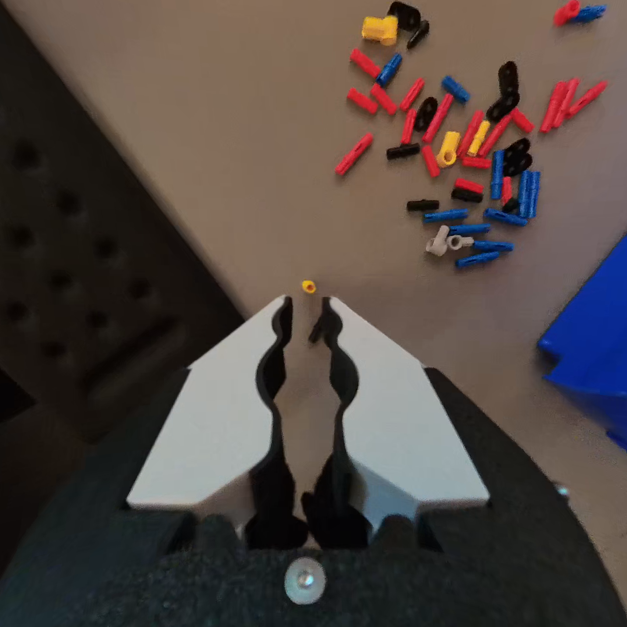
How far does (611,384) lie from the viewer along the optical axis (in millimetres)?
155

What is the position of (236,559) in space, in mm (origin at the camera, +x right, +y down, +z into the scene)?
(-11, 36, 49)

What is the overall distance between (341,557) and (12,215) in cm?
17.5

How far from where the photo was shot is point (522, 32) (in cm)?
18.6

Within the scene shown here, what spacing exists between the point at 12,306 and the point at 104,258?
0.043 m

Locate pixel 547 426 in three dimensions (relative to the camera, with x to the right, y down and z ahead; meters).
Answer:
(0.154, 0.075, 0.227)

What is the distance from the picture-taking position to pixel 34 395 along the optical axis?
0.157 meters

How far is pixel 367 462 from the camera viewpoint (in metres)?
0.068

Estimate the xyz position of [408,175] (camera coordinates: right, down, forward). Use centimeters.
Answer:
(4.9, -7.1, 18.9)

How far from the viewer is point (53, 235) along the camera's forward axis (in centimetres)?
14.9

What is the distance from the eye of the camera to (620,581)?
261mm

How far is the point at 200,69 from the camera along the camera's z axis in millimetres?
167

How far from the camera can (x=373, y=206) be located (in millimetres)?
189

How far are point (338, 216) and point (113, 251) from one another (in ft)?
0.351

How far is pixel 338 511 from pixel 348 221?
0.163 m

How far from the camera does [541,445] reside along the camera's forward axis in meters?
0.229
